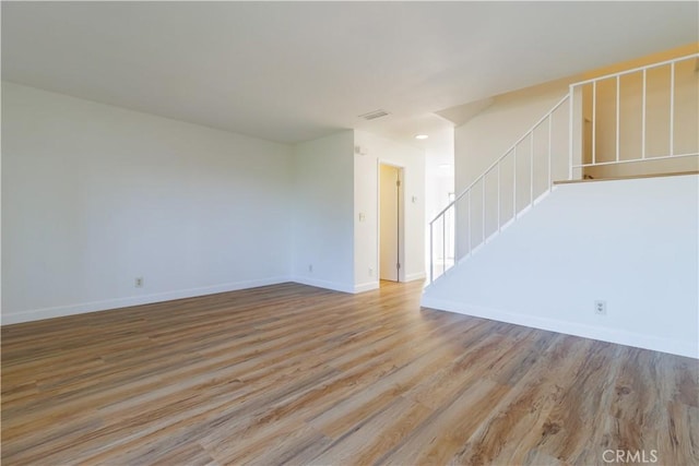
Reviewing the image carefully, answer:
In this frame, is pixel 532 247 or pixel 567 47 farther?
pixel 532 247

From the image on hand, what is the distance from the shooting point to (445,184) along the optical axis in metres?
9.68

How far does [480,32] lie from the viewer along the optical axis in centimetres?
237

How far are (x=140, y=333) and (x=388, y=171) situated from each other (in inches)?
183

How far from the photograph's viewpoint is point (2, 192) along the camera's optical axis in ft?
10.7

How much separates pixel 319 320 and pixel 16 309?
10.6 ft

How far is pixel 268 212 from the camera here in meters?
5.59

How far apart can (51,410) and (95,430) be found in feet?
1.44

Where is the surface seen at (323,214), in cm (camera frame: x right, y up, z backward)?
(-44, 32, -535)

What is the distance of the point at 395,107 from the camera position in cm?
388

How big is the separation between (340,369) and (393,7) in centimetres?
256

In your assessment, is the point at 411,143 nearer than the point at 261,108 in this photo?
No

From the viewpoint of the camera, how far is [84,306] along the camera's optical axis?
379 centimetres

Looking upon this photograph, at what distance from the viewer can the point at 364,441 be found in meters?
1.57

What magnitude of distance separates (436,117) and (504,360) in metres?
3.21

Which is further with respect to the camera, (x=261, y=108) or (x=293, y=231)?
(x=293, y=231)

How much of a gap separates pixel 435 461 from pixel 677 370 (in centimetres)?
218

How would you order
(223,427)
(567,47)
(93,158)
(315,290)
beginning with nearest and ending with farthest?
(223,427), (567,47), (93,158), (315,290)

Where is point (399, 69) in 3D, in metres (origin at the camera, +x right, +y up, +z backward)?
(0.46, 1.52, -2.92)

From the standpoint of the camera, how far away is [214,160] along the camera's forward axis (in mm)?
4902

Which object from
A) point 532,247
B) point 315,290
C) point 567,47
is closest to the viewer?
point 567,47

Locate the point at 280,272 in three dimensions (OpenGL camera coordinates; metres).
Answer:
(-1.27, -0.72, -5.78)

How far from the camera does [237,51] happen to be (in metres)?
2.65
